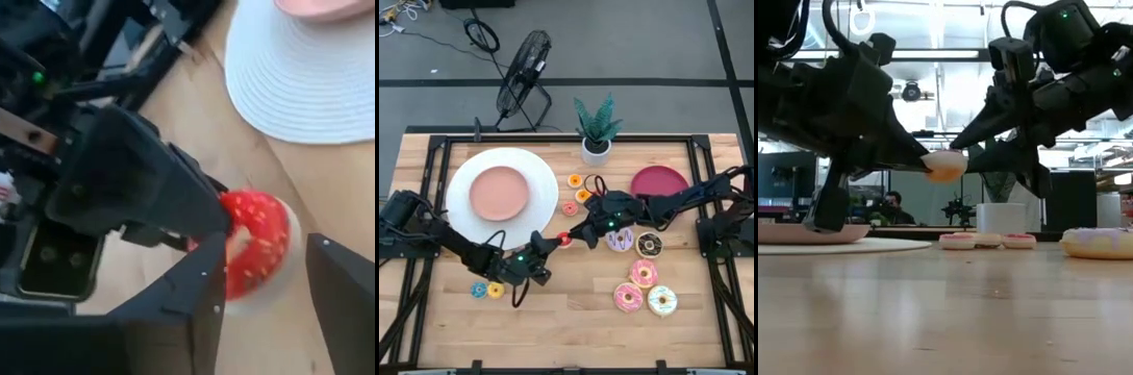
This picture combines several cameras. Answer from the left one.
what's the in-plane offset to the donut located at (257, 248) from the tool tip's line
0.3 cm left; 1.0 cm down
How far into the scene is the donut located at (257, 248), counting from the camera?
12.8 cm
